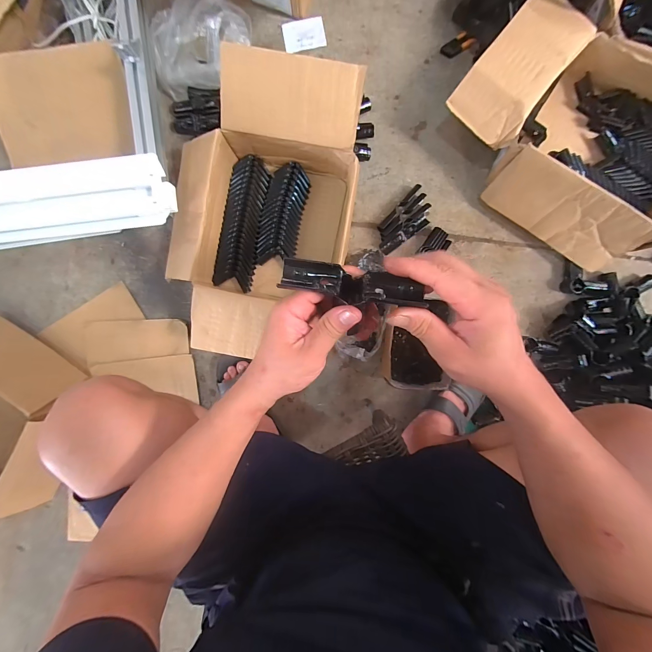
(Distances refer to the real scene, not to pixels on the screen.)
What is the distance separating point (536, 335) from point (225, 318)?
705mm

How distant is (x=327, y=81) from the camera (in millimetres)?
546

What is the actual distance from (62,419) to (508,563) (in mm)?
543

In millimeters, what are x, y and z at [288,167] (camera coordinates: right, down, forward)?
(-90, -368, 683)

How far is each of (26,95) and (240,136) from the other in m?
0.499

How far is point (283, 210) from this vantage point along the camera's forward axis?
68.8cm

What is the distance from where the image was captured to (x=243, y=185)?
0.685 meters

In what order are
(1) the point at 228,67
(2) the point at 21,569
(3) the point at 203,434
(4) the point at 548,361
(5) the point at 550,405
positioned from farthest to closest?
1. (2) the point at 21,569
2. (4) the point at 548,361
3. (1) the point at 228,67
4. (3) the point at 203,434
5. (5) the point at 550,405

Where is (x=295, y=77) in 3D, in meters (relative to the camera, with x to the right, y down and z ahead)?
(-0.059, -0.465, 0.548)

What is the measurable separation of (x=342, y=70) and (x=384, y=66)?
0.867 ft

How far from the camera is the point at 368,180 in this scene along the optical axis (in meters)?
0.719

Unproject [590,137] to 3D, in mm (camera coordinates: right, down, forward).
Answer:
(583, -422, 681)

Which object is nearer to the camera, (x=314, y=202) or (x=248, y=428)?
(x=248, y=428)

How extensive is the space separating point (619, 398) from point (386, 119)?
782 millimetres

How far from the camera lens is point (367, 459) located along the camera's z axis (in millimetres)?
557

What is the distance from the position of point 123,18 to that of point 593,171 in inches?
40.10

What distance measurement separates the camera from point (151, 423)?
358 millimetres

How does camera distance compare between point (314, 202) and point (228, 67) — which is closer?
point (228, 67)

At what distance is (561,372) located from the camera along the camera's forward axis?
671mm

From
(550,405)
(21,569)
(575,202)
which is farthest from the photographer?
(21,569)

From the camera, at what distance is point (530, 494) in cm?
32.2

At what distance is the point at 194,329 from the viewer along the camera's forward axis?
0.617 m

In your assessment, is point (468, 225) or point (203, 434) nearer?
point (203, 434)
